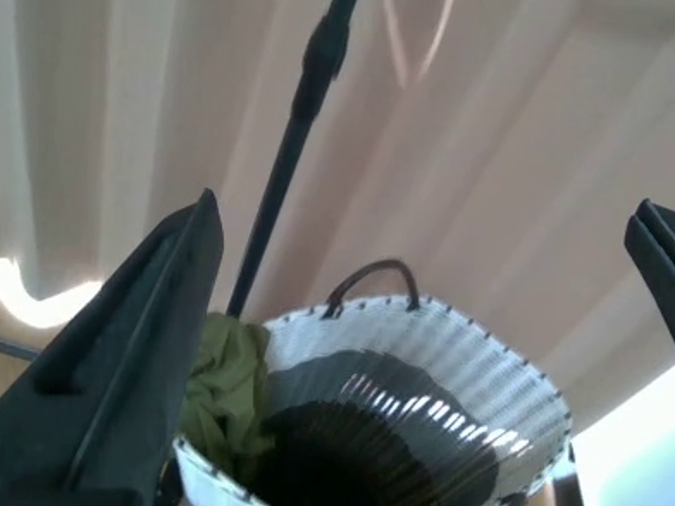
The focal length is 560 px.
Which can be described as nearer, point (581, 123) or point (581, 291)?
point (581, 123)

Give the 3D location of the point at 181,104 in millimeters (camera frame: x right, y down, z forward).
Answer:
(-213, -206, 785)

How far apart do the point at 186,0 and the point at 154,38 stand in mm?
69

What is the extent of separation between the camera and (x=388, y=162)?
2.699 ft

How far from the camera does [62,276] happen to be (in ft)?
3.471

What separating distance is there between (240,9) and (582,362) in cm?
90.7

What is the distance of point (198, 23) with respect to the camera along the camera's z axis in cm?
70.1

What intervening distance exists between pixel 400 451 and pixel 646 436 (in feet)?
1.512

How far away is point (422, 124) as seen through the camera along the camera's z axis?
773 millimetres

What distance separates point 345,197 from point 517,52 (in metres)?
0.331

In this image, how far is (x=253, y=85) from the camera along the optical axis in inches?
29.58

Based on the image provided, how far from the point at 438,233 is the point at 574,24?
15.16 inches

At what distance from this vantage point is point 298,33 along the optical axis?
0.695 m

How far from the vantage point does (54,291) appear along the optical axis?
3.488 ft

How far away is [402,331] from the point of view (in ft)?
2.783

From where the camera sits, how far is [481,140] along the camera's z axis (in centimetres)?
78.9

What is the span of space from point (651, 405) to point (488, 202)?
514mm

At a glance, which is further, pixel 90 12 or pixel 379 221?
pixel 379 221

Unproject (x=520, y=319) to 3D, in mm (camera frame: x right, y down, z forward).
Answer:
(358, 130, 1066)

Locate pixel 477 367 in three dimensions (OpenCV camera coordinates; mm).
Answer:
(218, 178, 855)

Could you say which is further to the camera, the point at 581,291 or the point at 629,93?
the point at 581,291
